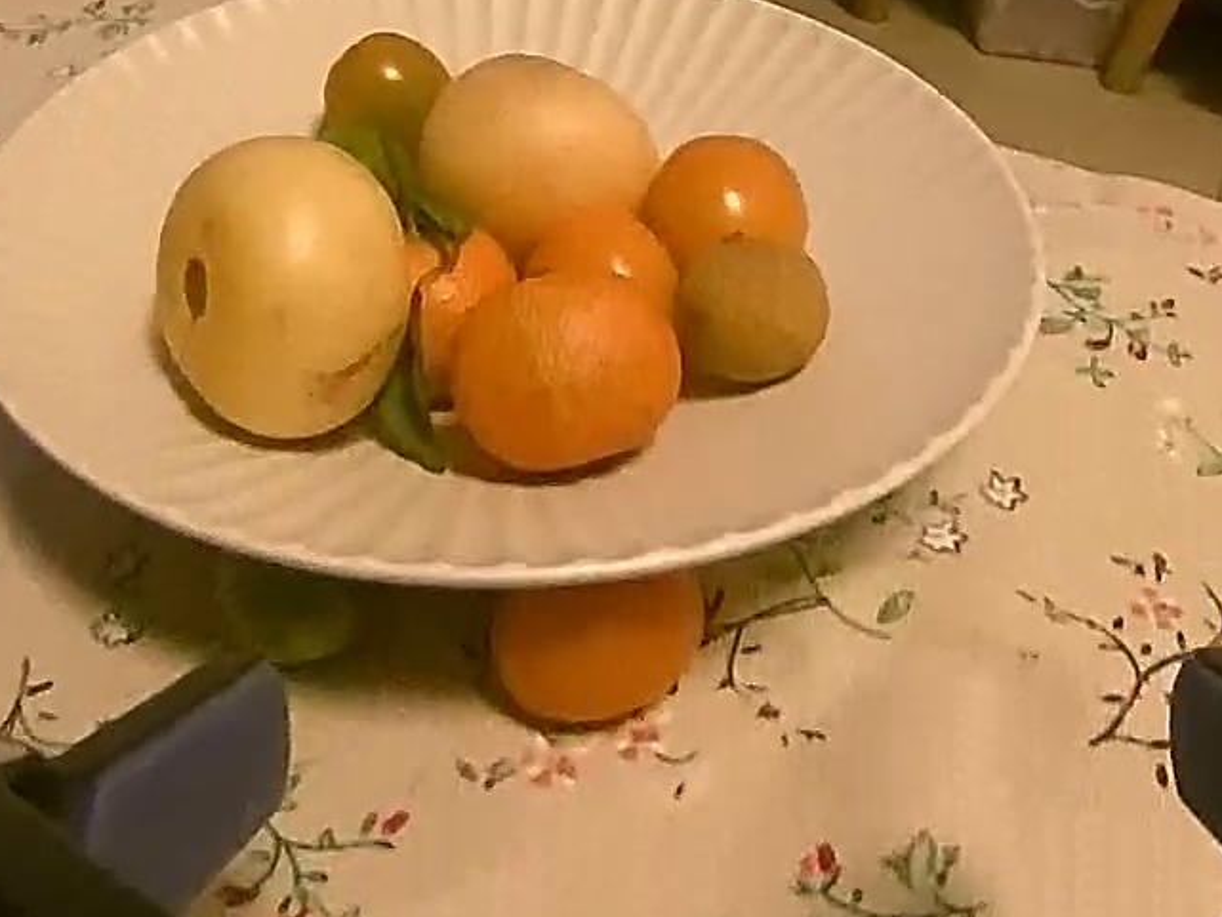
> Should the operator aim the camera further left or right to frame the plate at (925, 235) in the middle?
right
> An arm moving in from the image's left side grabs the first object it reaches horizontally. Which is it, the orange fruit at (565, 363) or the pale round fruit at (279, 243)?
the pale round fruit
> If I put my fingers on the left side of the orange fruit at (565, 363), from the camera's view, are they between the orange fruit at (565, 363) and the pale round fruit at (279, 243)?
yes
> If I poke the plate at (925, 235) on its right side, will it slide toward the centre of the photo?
yes
